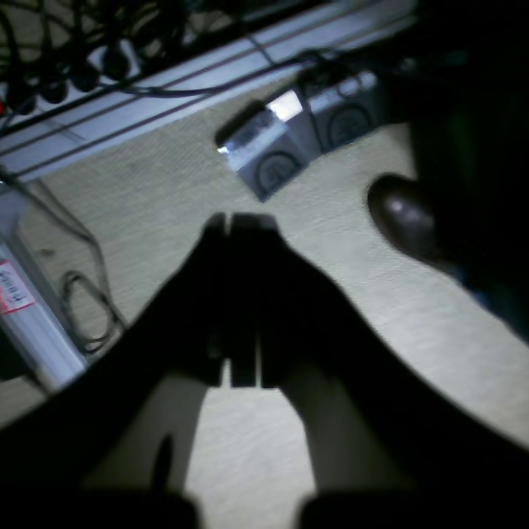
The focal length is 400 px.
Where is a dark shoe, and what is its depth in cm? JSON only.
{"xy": [401, 215], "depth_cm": 63.9}
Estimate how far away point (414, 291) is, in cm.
76.3
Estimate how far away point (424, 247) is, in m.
0.65
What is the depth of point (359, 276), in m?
0.73
